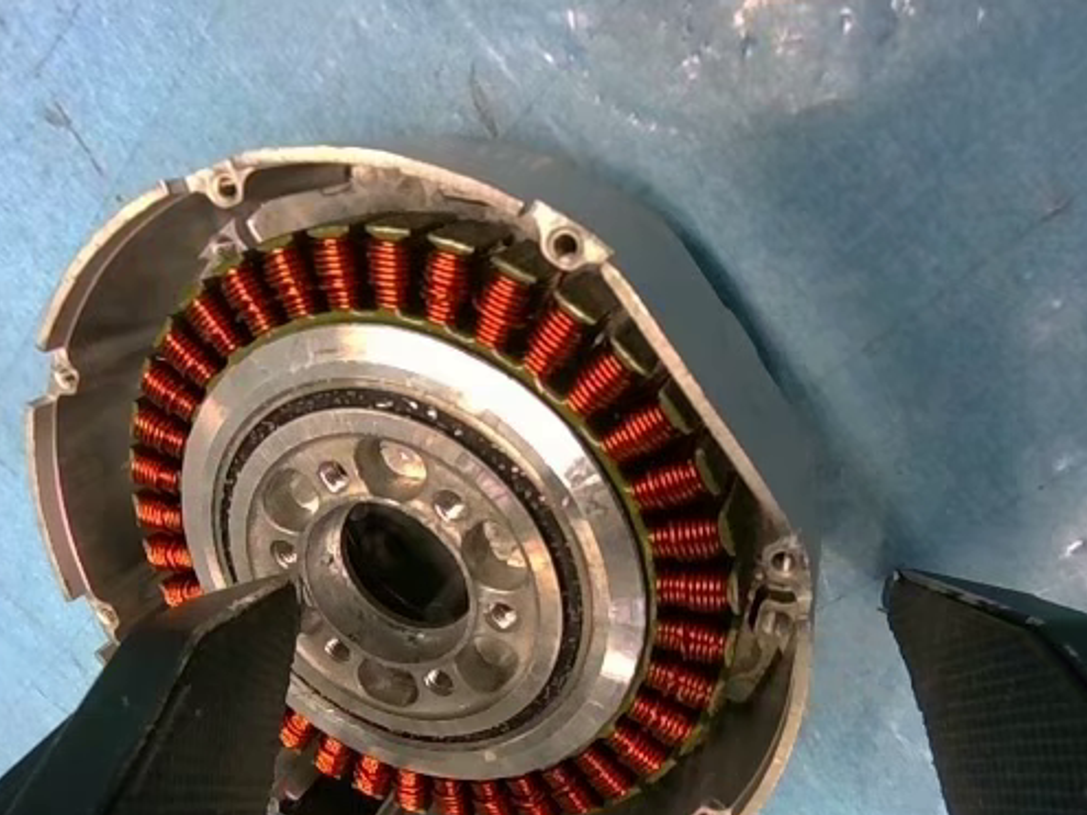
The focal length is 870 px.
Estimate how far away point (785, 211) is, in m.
0.093
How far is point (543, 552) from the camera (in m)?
0.092
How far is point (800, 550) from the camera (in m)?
0.082
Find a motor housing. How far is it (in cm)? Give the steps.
Location: (418, 537)
Opposite edges: (145, 194), (762, 797)
Size in pixels = √((762 − 145)² + (797 − 194)²) = 863 px
Physical size ≈ 9.2 cm
Depth = focal length × physical size ÷ size in pixels = 870 × 9.2 ÷ 863 = 9.3 cm
